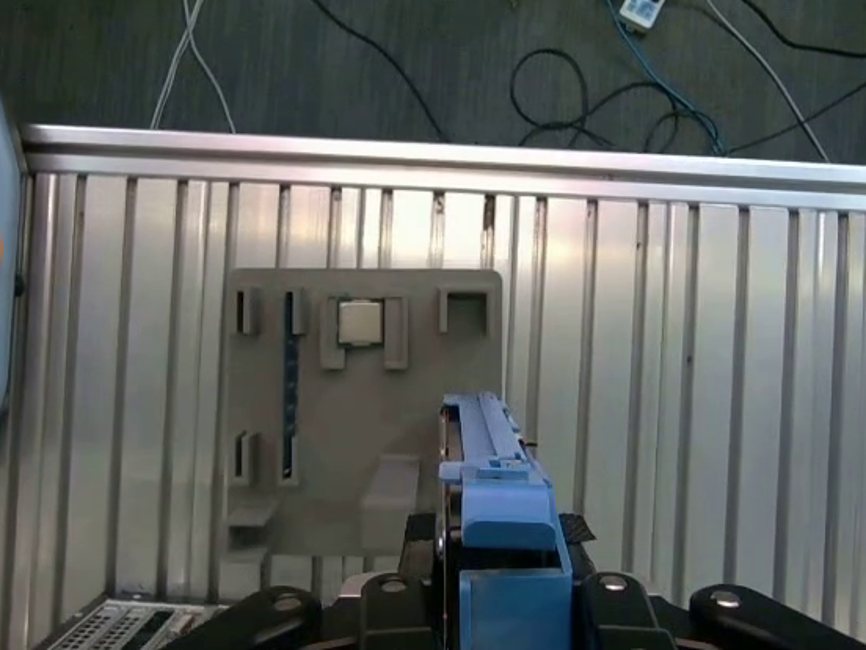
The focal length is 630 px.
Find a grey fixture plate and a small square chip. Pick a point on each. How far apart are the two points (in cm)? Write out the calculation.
Grey fixture plate: at (316, 393), depth ≈ 47.3 cm
Small square chip: at (363, 322), depth ≈ 46.6 cm
Difference across the image ≈ 6.5 cm
Depth difference = 47.3 − 46.6 = 0.7 cm
Straight-line distance = √(difference across the image² + depth difference²) = √(6.5² + 0.7²) = 6.5 cm
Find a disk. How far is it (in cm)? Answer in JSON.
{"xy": [494, 487], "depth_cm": 13.3}
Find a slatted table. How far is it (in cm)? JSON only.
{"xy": [706, 361], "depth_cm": 48.5}
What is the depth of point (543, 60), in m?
1.340
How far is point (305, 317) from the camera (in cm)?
47.2
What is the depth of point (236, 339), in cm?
47.6
